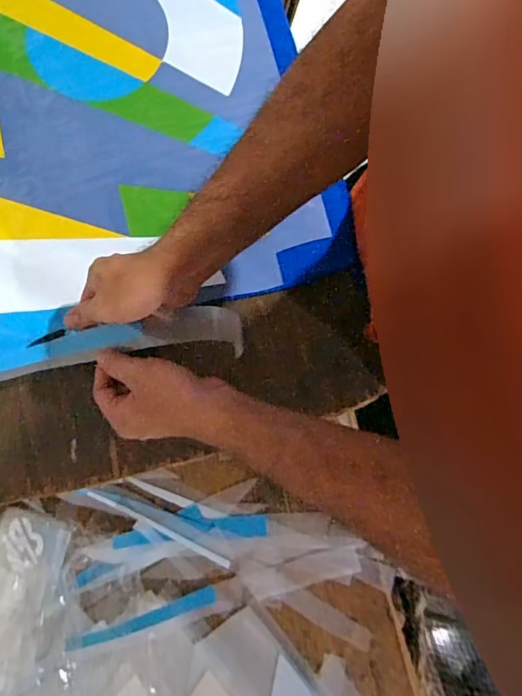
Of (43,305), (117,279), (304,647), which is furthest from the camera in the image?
(304,647)

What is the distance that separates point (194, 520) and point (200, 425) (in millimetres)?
191

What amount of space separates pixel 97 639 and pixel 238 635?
0.13m

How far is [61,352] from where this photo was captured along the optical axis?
0.45 meters

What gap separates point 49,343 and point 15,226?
134 millimetres

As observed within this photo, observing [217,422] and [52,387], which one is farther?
[52,387]

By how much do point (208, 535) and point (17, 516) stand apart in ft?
0.63

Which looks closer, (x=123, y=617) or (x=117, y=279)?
(x=117, y=279)

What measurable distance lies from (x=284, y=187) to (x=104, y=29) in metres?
0.34

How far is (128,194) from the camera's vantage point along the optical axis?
1.585 feet

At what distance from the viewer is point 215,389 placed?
1.310ft

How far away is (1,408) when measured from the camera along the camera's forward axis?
466 millimetres

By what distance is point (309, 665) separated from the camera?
54.6cm

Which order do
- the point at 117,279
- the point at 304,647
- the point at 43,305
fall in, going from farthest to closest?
the point at 304,647 > the point at 43,305 > the point at 117,279

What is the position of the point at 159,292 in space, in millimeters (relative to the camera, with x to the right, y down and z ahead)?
(-83, -47, 374)

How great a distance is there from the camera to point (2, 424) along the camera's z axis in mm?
465

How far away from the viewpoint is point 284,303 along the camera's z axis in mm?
518

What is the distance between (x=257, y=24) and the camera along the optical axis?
1.650ft

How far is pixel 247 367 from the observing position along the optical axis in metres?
0.51

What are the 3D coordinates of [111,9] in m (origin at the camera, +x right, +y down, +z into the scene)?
(-0.171, -0.394, 0.474)

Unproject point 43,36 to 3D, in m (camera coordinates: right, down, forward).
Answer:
(-0.248, -0.359, 0.461)

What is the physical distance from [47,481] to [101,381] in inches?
4.74
